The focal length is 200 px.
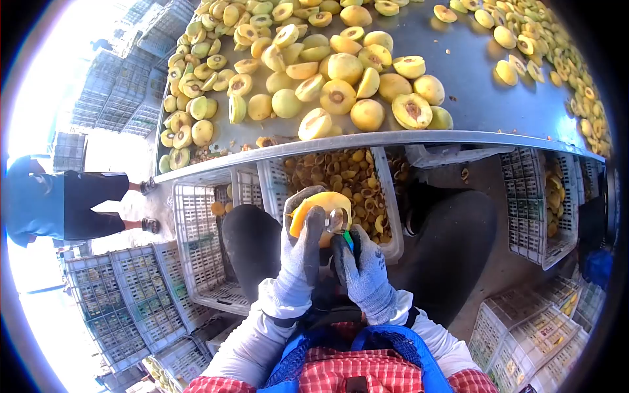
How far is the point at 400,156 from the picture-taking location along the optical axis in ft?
2.314

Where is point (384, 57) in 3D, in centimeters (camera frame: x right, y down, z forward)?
(14.6, -29.8, 31.1)

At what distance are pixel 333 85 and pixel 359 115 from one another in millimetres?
77

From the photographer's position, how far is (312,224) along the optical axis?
0.726 ft

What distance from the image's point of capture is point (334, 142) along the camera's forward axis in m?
0.323

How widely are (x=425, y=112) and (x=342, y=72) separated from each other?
0.168 metres

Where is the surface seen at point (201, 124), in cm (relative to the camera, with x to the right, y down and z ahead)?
(-28.7, -20.6, 43.5)

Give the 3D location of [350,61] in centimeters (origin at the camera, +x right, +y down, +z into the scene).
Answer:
(7.1, -26.4, 30.1)

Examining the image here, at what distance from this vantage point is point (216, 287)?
819 millimetres

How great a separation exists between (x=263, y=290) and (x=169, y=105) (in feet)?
2.038

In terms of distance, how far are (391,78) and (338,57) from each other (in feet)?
0.361

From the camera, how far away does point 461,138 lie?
0.266m

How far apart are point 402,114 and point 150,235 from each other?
1.659 meters

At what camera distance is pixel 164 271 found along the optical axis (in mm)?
747

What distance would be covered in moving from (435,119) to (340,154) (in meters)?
0.356

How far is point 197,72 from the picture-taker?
1.425 feet

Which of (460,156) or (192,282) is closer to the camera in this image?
(460,156)

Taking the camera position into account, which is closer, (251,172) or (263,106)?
(263,106)

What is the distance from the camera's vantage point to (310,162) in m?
0.642

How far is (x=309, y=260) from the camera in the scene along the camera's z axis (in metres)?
0.233
